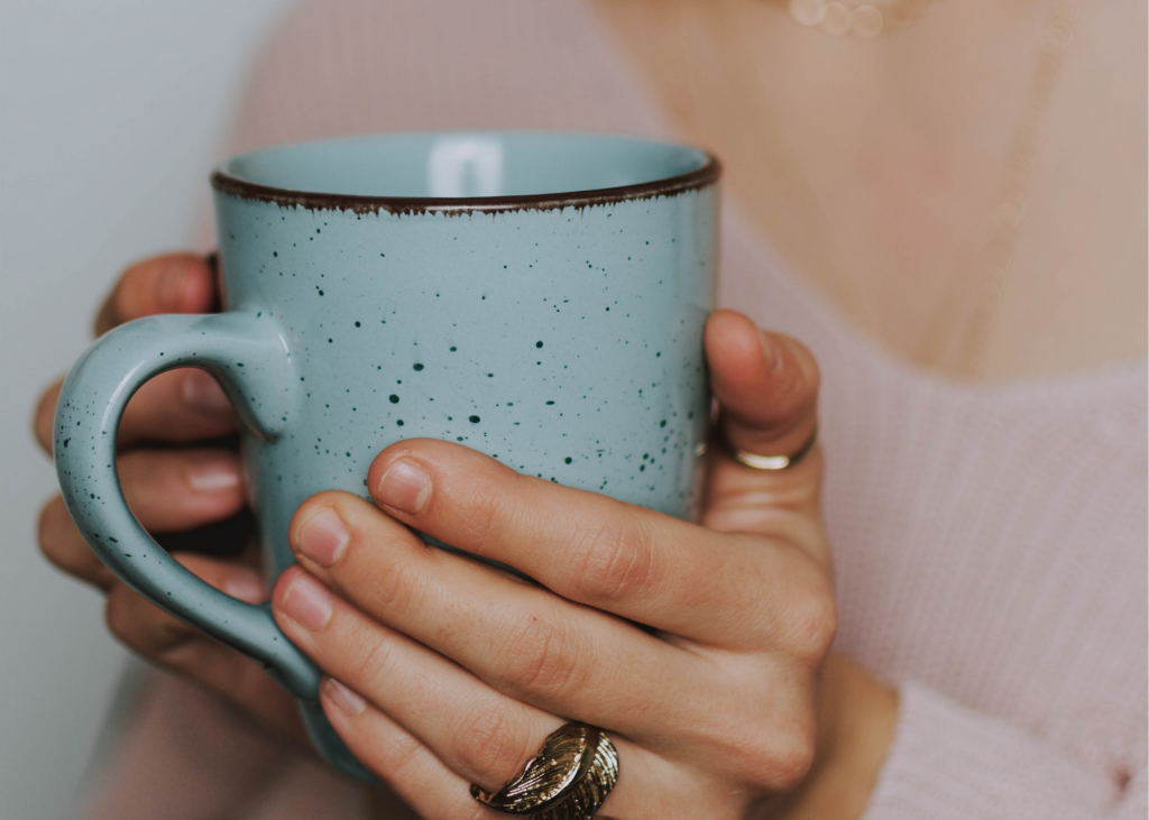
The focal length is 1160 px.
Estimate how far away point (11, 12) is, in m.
0.35
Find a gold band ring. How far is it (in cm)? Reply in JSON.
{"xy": [774, 460], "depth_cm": 25.9}
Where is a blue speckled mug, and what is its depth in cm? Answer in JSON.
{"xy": [422, 340], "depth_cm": 18.4}
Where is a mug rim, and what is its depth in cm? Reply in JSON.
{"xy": [469, 203], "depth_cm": 17.8}
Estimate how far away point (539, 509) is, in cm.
19.3
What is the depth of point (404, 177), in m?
0.26
